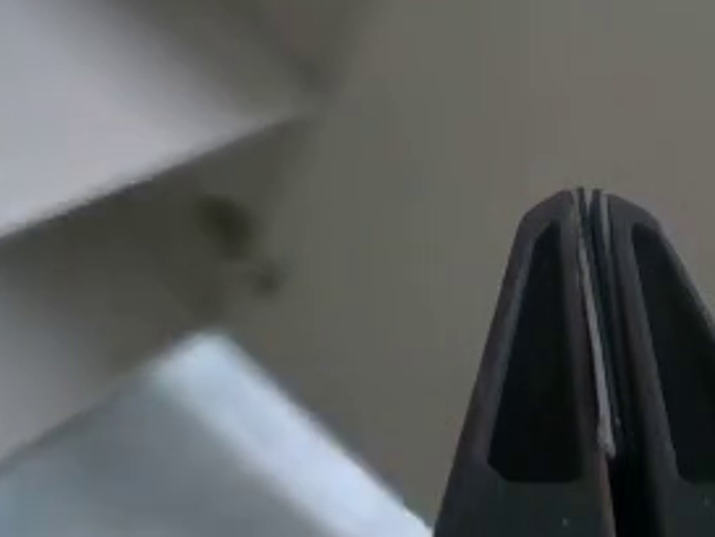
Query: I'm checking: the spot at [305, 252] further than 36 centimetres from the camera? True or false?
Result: true
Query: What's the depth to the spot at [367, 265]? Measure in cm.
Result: approximately 68.6 centimetres
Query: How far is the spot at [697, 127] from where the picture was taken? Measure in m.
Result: approximately 0.492 metres
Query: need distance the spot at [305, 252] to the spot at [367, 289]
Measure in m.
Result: approximately 0.057 metres
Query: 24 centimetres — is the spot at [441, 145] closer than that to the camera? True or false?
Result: false
